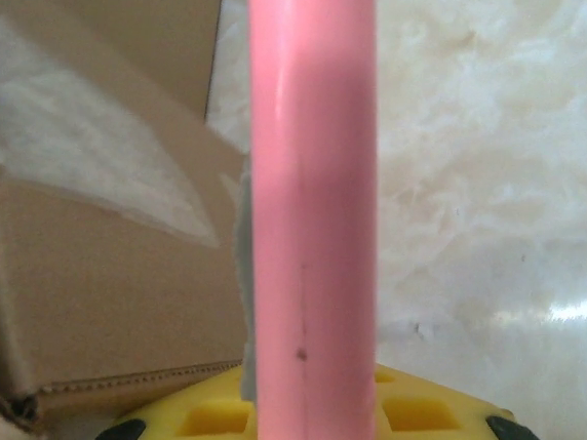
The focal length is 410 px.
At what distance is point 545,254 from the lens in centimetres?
17.7

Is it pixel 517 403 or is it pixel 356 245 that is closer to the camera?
pixel 356 245

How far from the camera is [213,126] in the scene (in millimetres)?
261

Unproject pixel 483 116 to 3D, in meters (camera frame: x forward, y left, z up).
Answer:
(0.201, -0.096, 0.052)

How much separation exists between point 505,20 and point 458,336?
0.541 ft

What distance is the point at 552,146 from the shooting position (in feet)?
0.610

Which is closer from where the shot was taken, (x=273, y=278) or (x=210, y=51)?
(x=273, y=278)

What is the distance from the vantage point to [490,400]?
0.565ft

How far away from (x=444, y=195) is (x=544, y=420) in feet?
0.351

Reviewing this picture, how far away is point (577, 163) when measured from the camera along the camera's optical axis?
18.1cm

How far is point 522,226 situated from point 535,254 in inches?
0.56

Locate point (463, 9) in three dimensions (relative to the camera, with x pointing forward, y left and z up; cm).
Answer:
(21.7, -9.3, 11.5)

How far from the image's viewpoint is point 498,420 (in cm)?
6.3

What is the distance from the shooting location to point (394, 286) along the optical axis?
0.198 metres

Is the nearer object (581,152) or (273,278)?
(273,278)

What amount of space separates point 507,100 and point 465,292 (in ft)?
0.325

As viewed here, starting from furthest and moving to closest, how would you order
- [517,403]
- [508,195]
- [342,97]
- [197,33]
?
[197,33], [508,195], [517,403], [342,97]

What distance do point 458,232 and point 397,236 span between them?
2.9 centimetres

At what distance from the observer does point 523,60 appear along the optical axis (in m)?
0.200

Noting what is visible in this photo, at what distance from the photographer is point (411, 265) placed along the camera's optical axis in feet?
0.648

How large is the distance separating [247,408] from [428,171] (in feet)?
0.543

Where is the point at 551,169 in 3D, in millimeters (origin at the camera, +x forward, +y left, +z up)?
(184, -121, 24)

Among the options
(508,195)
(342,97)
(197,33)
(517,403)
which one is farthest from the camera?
(197,33)
